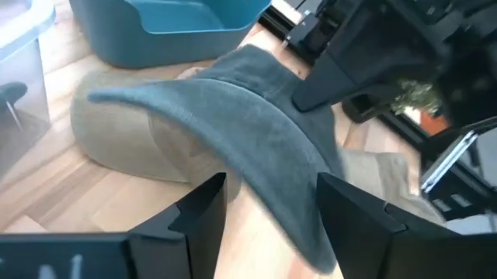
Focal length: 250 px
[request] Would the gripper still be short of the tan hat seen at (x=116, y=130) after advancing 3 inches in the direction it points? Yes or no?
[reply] Yes
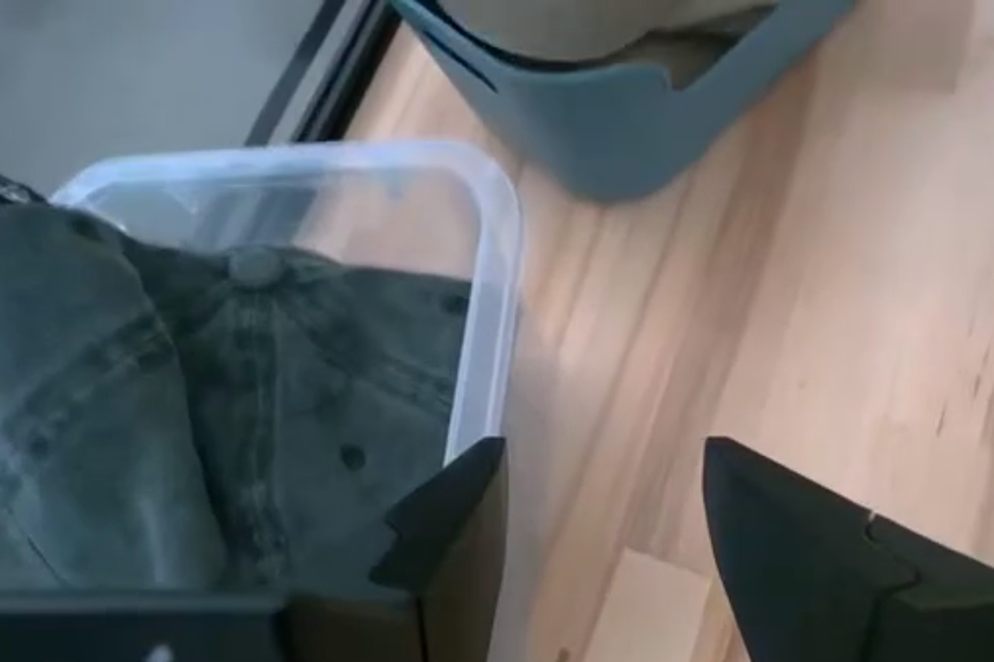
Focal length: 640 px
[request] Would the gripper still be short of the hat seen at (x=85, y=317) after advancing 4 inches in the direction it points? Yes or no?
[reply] No
